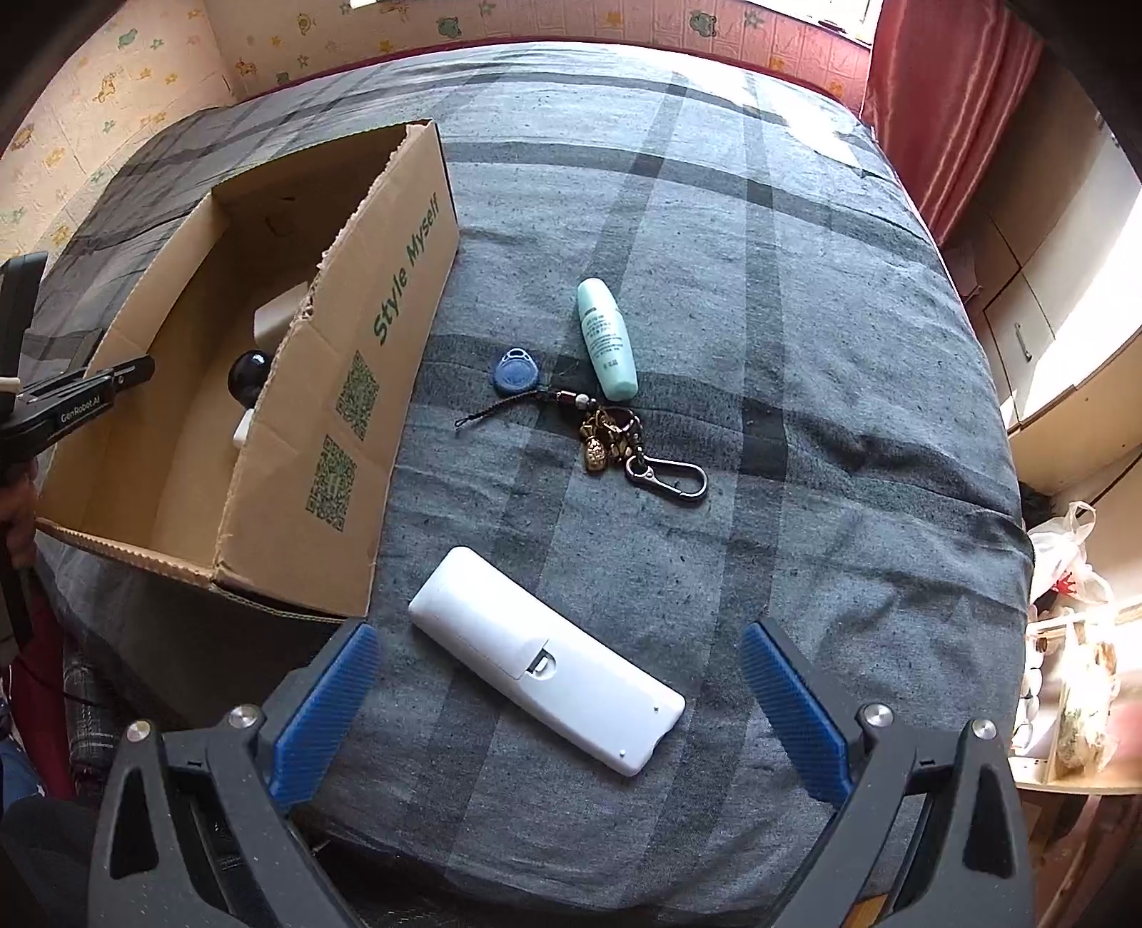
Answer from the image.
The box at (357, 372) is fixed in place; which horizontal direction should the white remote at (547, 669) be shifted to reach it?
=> Left.
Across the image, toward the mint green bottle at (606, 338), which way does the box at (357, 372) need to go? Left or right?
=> Right.
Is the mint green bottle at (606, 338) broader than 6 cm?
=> No.
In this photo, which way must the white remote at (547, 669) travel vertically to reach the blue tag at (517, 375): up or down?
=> Up.
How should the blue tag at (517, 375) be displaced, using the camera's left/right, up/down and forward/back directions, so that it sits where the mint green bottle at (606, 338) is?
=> 5.1 cm right, 1.8 cm up, 1.2 cm back.
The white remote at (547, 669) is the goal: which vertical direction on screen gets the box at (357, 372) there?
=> Down.
